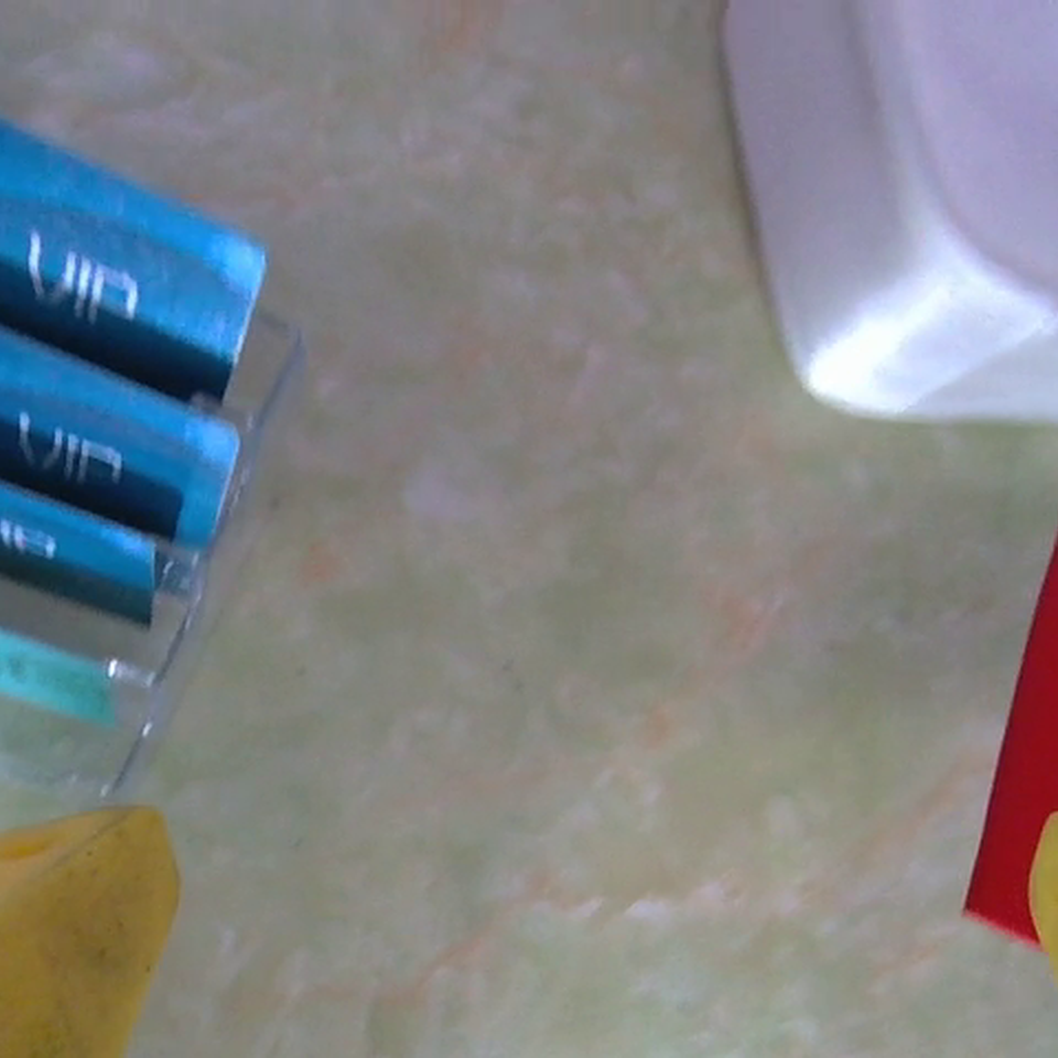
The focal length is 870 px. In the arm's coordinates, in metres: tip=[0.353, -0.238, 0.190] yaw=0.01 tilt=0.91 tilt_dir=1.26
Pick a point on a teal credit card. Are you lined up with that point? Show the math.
Teal credit card: pixel (5, 225)
Going straight down, the gripper lands at: (372, 818)
Gap right in the picture ~ -0.094 m
Gap up in the picture ~ 0.104 m
Picture right, in the arm's axes = (cos(yaw), sin(yaw)) = (cos(0.01), sin(0.01)) = (1.000, 0.010)
Picture up, in the arm's axes = (-sin(yaw), cos(yaw)) = (-0.010, 1.000)
Move = gap right * picture right + gap up * picture up = -0.094 * (1.000, 0.010) + 0.104 * (-0.010, 1.000) = (-0.095, 0.103) m
Goal = tip + move = (0.353, -0.238) + (-0.095, 0.103) = (0.258, -0.135) m
Distance to move = sqrt((-0.095)**2 + 0.103**2) = 0.140 m
Lined up (within 0.02 m)? 0.140 >= 0.02, so no
